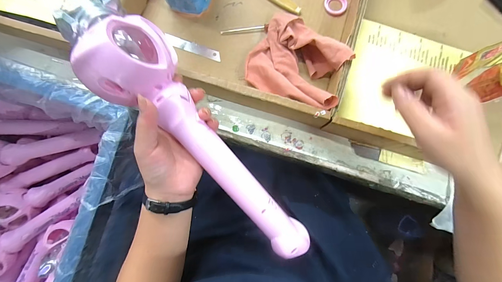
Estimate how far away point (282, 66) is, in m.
0.321
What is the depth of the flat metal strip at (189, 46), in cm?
38.3
